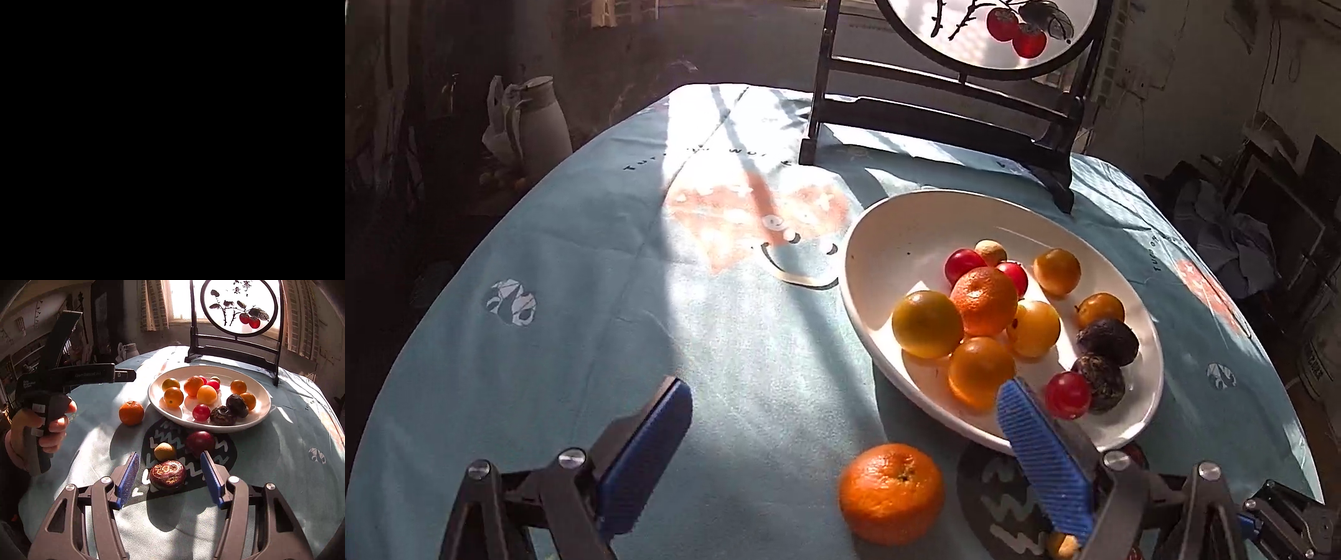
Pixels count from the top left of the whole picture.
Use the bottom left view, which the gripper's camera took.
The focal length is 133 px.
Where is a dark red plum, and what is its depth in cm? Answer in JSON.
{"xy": [200, 442], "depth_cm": 15.6}
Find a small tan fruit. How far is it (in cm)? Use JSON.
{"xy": [164, 451], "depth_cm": 16.1}
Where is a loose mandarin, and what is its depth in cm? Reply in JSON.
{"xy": [131, 412], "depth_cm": 21.4}
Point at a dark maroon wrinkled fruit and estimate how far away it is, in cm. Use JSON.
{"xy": [168, 474], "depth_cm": 13.4}
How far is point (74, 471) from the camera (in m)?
0.157
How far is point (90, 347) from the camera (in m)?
1.442
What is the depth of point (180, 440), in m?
0.199
